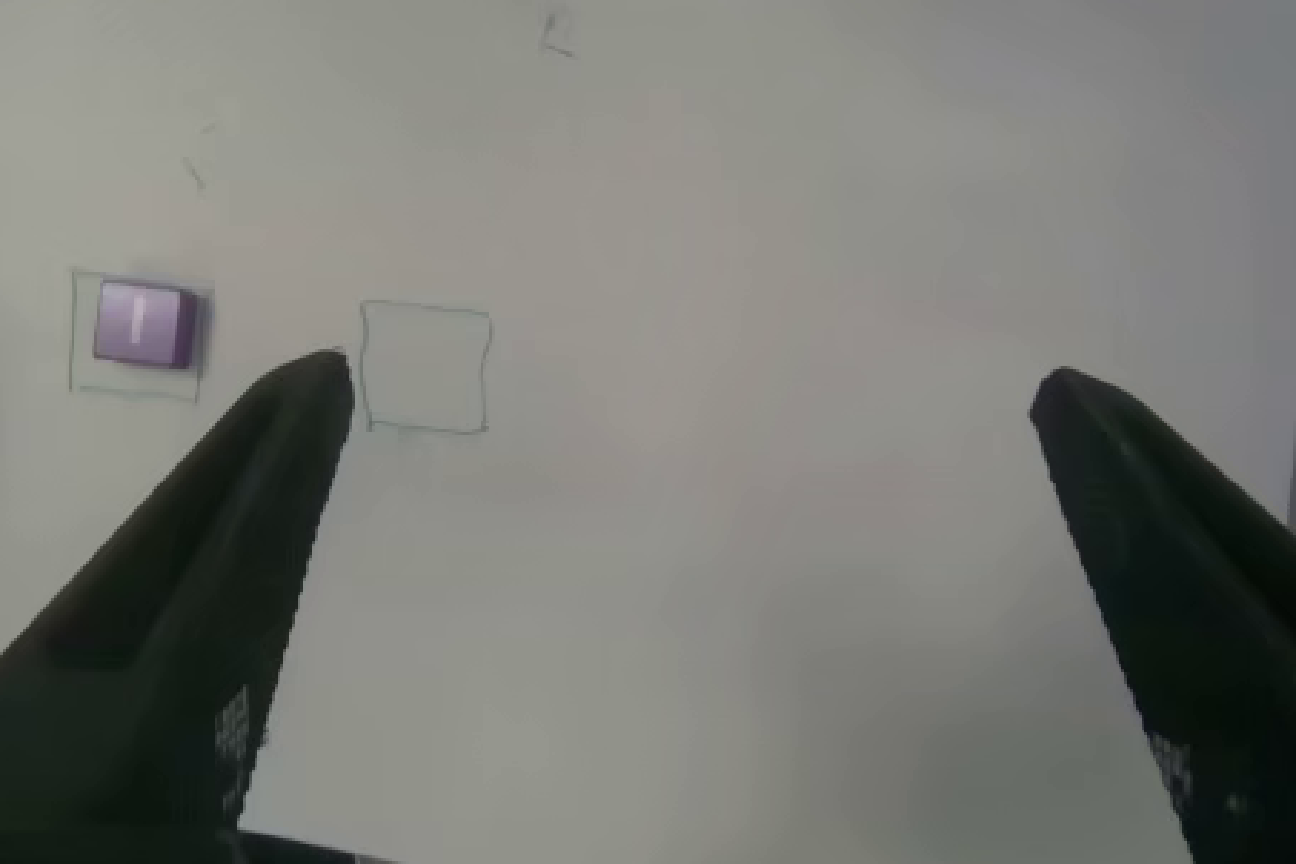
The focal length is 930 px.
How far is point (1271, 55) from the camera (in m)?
0.379
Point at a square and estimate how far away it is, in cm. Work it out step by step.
Position in the image: (427, 347)
Edges: (420, 431), (428, 306)
Size in pixels = √((428 − 420)² + (431 − 306)²) = 125 px
Real size ≈ 4.9 cm
Distance from the camera = focal length × real size ÷ size in pixels = 930 × 4.9 ÷ 125 = 36.5 cm
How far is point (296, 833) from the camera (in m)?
0.361
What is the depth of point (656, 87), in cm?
36.5
